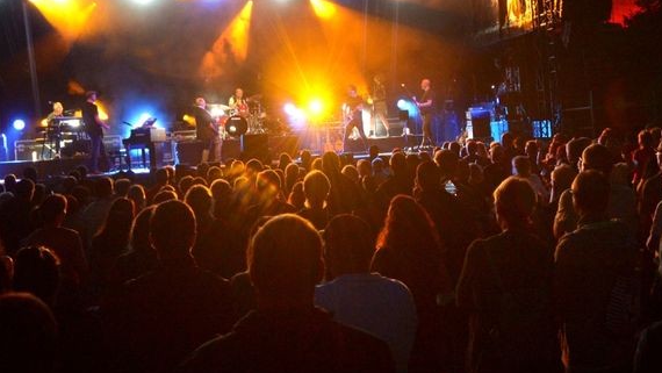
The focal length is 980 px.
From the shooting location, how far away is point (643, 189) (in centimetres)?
703

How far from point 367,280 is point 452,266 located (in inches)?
82.7

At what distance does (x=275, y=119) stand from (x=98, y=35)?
18.0 ft

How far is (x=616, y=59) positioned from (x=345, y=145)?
1382 cm

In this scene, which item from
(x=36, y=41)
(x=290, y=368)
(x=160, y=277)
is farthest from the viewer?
(x=36, y=41)

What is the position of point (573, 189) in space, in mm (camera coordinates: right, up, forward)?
(1089, -21, 4317)

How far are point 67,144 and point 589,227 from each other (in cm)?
1661

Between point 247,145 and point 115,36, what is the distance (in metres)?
8.65

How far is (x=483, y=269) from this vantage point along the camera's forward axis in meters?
4.16

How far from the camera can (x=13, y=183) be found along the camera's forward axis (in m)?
9.89

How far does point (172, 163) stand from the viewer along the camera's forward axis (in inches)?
813

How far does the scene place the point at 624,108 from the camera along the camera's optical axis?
21.5 metres

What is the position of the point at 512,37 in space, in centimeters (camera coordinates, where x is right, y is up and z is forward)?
(355, 291, 1877)

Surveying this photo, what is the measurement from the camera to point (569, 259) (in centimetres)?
409

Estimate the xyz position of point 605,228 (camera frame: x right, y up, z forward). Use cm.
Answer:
(119, -19, 414)

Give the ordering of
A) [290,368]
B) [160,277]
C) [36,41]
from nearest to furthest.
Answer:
[290,368] < [160,277] < [36,41]

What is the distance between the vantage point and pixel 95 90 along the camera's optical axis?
24391mm

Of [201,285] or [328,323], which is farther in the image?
[201,285]

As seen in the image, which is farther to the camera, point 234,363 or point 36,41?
point 36,41

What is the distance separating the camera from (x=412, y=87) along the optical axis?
2468cm

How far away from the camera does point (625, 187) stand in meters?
6.13

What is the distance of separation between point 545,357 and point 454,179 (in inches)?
106
